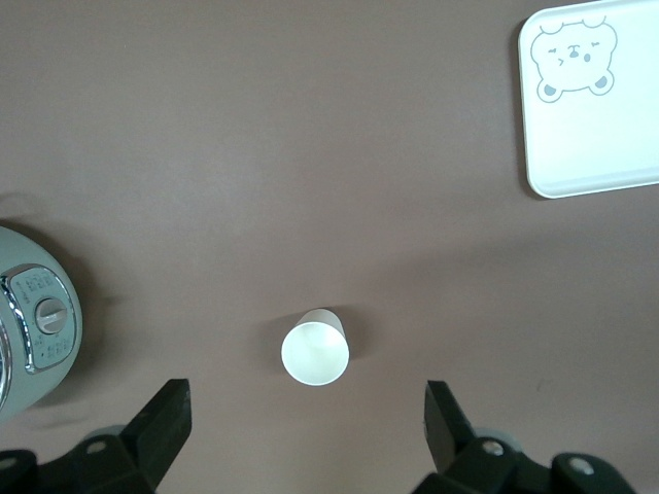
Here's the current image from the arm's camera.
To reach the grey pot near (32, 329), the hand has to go left.
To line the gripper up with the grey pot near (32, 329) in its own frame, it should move 31 centimetres left and 4 centimetres down.
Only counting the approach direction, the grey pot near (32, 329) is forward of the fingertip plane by 26 centimetres.
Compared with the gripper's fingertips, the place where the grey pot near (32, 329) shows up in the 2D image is higher.
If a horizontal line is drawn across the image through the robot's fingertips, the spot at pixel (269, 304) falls above it.
